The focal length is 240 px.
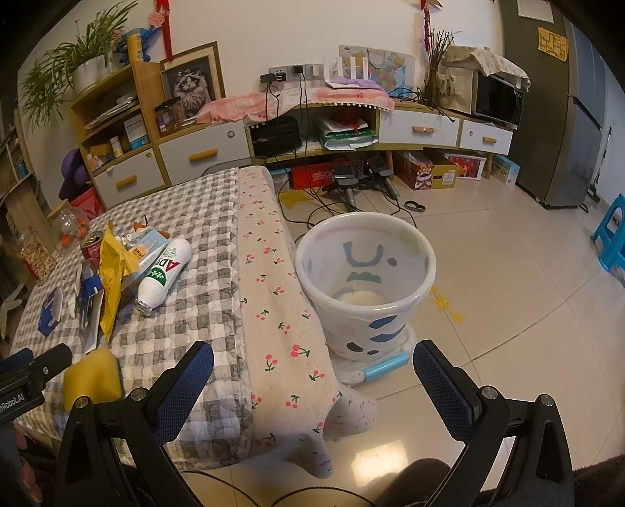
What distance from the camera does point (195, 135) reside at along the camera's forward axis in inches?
28.66

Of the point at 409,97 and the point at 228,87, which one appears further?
the point at 409,97

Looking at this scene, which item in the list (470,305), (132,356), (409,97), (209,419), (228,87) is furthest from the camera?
(409,97)

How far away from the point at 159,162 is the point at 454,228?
1207 mm

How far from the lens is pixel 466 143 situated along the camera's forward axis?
942 millimetres

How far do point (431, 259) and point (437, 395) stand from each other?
0.784ft

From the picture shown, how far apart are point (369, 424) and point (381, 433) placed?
12.7 cm

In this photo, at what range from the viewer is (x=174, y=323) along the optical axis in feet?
0.773

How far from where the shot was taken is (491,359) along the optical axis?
460 millimetres

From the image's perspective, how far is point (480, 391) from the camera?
61 mm

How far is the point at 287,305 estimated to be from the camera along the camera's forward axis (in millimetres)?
249

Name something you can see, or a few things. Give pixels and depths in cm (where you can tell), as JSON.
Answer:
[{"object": "tiled floor", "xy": [508, 273], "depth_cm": 64.2}, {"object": "bottle", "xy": [164, 277], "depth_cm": 25.0}, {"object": "white bin", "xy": [365, 288], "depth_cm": 47.2}, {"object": "blue stool", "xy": [611, 230]}]

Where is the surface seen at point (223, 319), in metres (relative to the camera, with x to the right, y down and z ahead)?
(-0.094, 0.047, 0.236)

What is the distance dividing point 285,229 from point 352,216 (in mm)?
105

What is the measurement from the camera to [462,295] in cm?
60.5

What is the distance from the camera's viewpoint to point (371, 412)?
11.54 inches

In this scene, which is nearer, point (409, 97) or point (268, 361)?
point (268, 361)

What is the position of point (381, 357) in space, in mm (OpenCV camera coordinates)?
(115, 141, 381)
